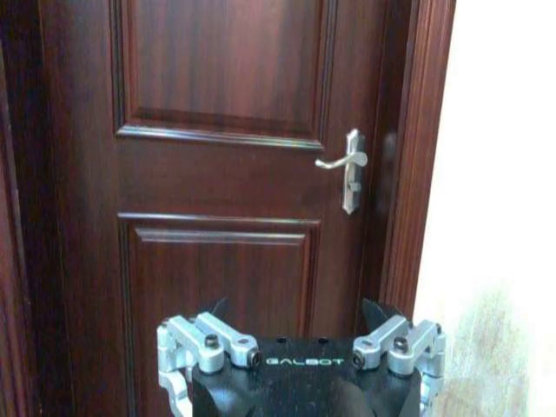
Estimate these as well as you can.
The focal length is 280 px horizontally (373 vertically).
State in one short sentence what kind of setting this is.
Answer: It is an indoor spot facing a closed-looking door beside a pale wall.
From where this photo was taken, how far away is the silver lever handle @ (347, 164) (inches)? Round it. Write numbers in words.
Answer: twenty-six inches
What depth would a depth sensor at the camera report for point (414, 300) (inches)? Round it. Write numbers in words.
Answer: twenty-four inches
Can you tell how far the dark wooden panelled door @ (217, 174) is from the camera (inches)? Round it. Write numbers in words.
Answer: twenty-five inches
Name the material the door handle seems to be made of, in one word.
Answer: Metal
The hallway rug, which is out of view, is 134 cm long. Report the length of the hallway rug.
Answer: 134 cm
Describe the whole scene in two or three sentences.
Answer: A dark reddish-brown panelled door with a silver lever handle on its right side fills most of the view. A matching frame surrounds it, with a pale wall to the right. At the bottom, a black and silver gripper marked GALBOT reaches into view.
